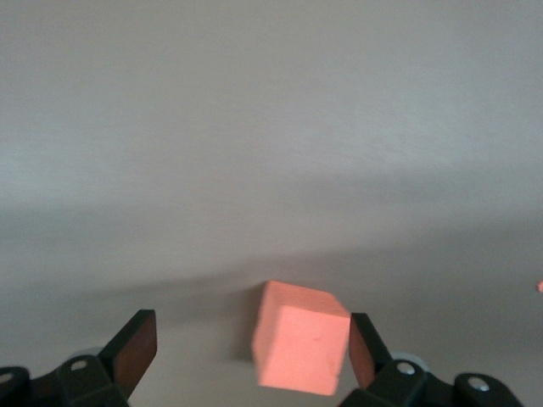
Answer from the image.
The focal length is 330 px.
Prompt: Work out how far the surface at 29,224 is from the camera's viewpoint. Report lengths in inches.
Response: 10.3

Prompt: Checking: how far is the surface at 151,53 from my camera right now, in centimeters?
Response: 26.4

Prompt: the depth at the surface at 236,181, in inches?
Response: 11.1

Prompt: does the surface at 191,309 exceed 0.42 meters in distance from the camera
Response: no

